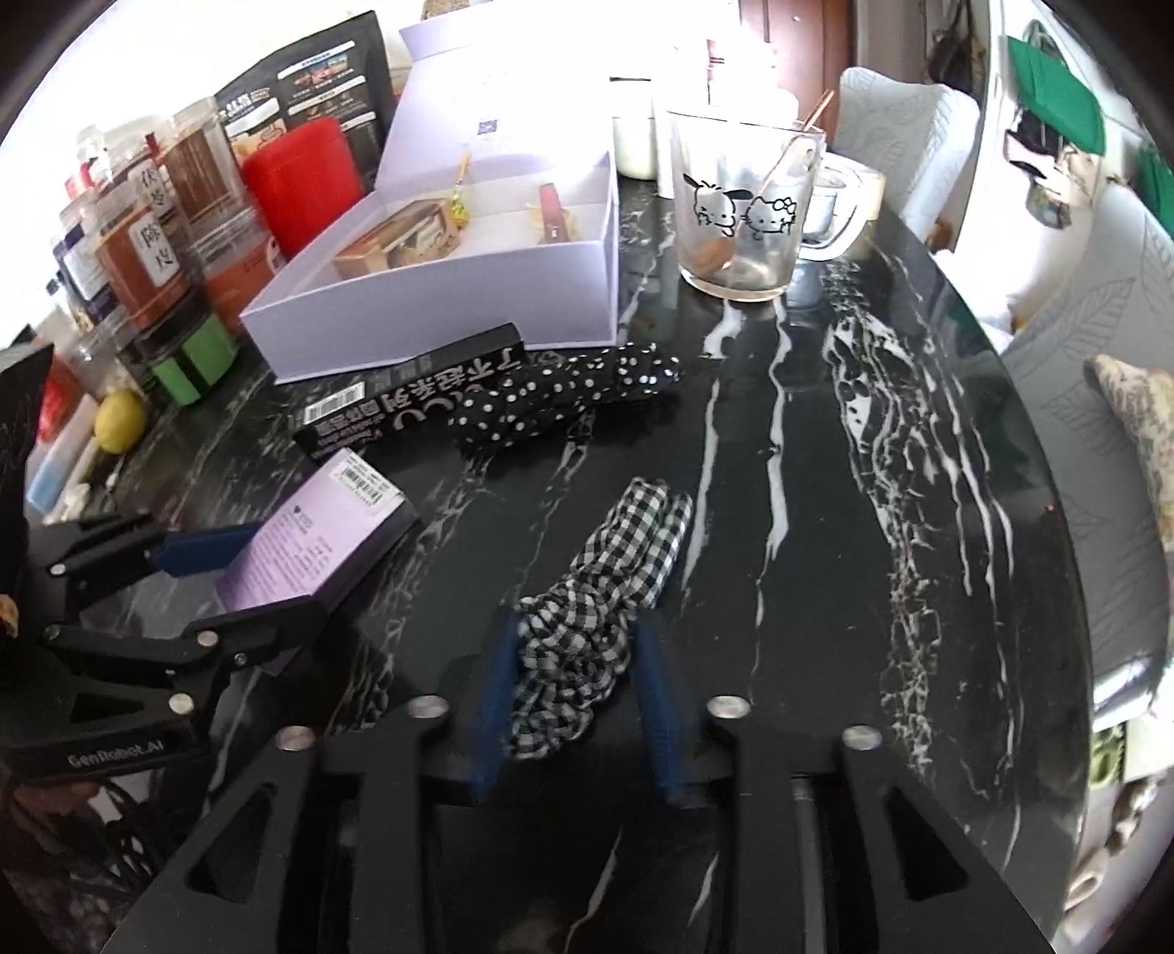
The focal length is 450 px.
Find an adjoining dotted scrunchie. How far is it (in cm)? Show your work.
Location: (532, 398)
Opposite edges: (449, 428), (664, 354)
Size in pixels = √((664 - 449)² + (428 - 354)²) = 227 px
Actual size ≈ 9.4 cm
Depth = focal length × actual size / size in pixels = 450 × 9.4 / 227 = 18.6 cm
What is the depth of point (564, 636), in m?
0.11
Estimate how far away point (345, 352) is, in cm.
22.8
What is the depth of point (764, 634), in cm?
13.1
